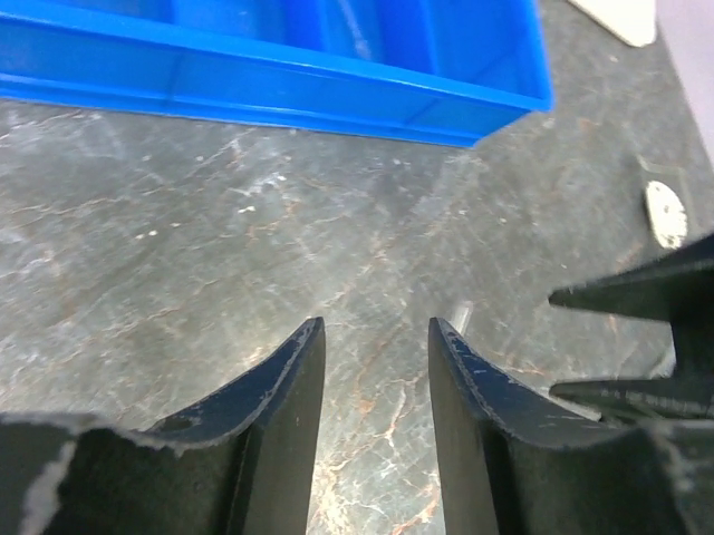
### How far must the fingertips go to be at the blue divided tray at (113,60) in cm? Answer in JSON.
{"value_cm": 19.2}

